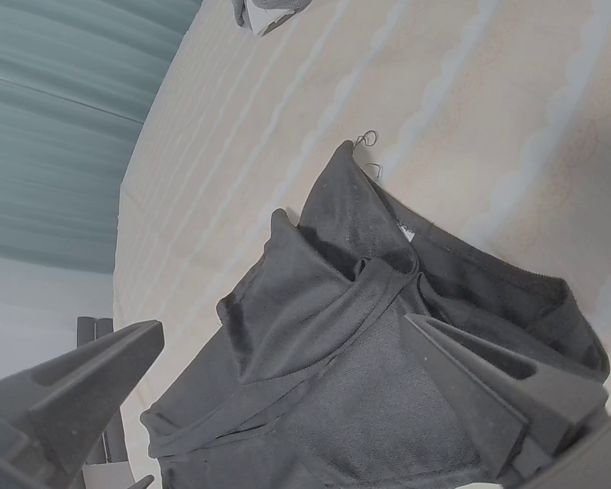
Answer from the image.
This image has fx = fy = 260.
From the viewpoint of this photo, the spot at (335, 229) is 18.8 centimetres away.
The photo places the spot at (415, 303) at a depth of 14.2 centimetres.
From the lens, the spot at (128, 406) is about 59.3 centimetres away.
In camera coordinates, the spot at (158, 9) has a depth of 84.2 centimetres.
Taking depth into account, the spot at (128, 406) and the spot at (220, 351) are 61.4 centimetres apart.
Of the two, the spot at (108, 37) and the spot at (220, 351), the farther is the spot at (108, 37).
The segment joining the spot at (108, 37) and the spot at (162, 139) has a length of 93.4 centimetres.
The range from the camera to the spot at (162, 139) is 65.9 centimetres.
